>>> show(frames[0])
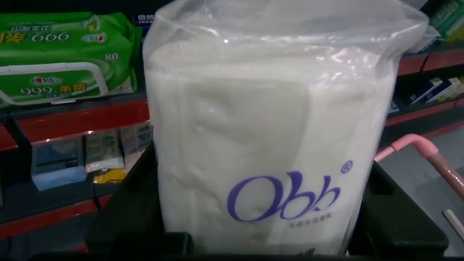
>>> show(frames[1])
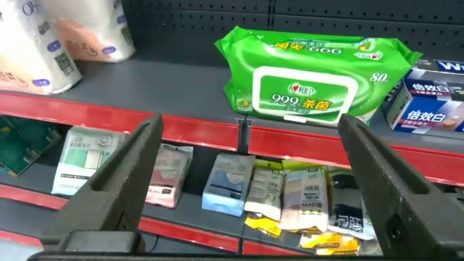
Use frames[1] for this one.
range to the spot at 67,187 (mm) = 711
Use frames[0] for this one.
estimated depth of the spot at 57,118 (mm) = 331
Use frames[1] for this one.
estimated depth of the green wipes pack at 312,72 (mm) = 262
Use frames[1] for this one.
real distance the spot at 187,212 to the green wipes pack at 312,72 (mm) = 539
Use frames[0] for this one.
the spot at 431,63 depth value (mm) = 587
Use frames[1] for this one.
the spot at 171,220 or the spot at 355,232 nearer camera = spot at 355,232
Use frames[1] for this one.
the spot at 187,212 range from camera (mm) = 665
